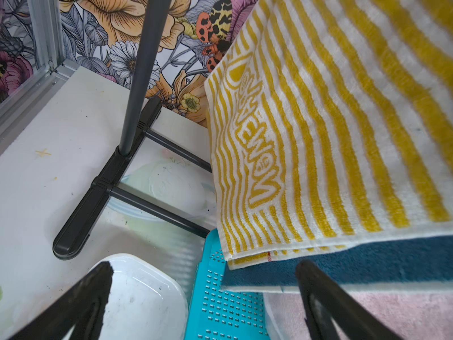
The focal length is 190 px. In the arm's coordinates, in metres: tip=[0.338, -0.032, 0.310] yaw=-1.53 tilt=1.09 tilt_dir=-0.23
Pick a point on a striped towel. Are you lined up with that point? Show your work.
Striped towel: pixel (346, 86)
Where the gripper would land, going straight down: (125, 285)
Gap right in the image ≈ 0.080 m
Gap up in the image ≈ 0.109 m
Image right, in the arm's axes = (cos(yaw), sin(yaw)) = (cos(-1.53), sin(-1.53)) = (0.041, -0.999)
Image up, in the arm's axes = (-sin(yaw), cos(yaw)) = (0.999, 0.041)
Move = gap right · image right + gap up · image up = 0.080 · (0.041, -0.999) + 0.109 · (0.999, 0.041) = (0.112, -0.075) m
New position = tip + move = (0.338, -0.032) + (0.112, -0.075) = (0.450, -0.107) m
Distance to move = √(0.112² + (-0.075)²) = 0.135 m
Lined up (within 0.02 m)? 0.135 ≥ 0.02, so no
